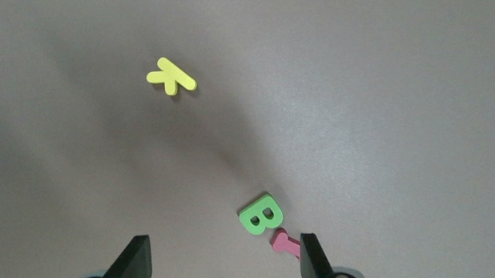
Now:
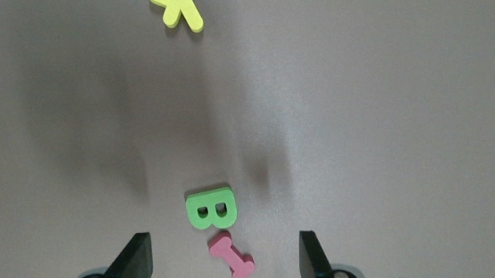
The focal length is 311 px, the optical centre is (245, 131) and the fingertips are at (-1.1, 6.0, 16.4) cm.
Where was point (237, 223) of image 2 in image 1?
[286, 219]
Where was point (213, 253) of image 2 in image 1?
[277, 249]
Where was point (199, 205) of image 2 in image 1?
[250, 216]
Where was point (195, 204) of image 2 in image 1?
[247, 216]
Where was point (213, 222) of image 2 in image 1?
[266, 225]
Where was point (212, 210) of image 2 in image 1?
[261, 216]
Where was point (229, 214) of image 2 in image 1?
[276, 214]
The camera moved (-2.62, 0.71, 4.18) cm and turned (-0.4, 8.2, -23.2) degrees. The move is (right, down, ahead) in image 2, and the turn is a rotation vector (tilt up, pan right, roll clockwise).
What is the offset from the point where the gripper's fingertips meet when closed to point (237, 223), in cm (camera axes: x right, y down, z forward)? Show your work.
In image 1: (286, 219)
Lens distortion: small
With the camera's turn undone = (286, 219) rotated by (0.4, -8.2, 23.2) degrees = (205, 217)
Disparity in x = 205 - 237 = -32 px
Pixels from centre = 205 - 245 = -40 px
Depth = (focal length * move right - pixels from centre * move ahead) / disparity = (311 * (-2.62) - (-40) * 4.18) / (-32) = (-814.82 - (-167.2)) / (-32) = -647.62 / (-32) = 20.2 cm
Right of the camera = (x - centre x) * depth / focal length = (237 - 245) * 20.2 / 311 = -0.5 cm
Down from the camera = (y - centre y) * depth / focal length = (223 - 131) * 20.2 / 311 = 6.0 cm
From the fingertips = (right, down, depth) - fingertips = (-0.5, 6.0, 20.2) - (-1.1, 6.0, 16.4) = (0.6, 0.0, 3.8) cm
Is that point where the fingertips would close? no
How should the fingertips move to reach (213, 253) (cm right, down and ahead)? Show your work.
In image 1: (277, 249)
Lens distortion: small
With the camera's turn undone = (277, 249) rotated by (0.4, -8.2, 23.2) degrees = (185, 241)
Disparity in x = 185 - 213 = -28 px
Pixels from centre = 185 - 245 = -60 px
Depth = (focal length * move right - pixels from centre * move ahead) / disparity = (311 * (-2.62) - (-60) * 4.18) / (-28) = (-814.82 - (-250.8)) / (-28) = -564.02 / (-28) = 20.1 cm
Right of the camera = (x - centre x) * depth / focal length = (213 - 245) * 20.1 / 311 = -2.1 cm
Down from the camera = (y - centre y) * depth / focal length = (253 - 131) * 20.1 / 311 = 7.9 cm
From the fingertips = (right, down, depth) - fingertips = (-2.1, 7.9, 20.1) - (-1.1, 6.0, 16.4) = (-1.0, 1.9, 3.7) cm
Is that point where the fingertips would close? no
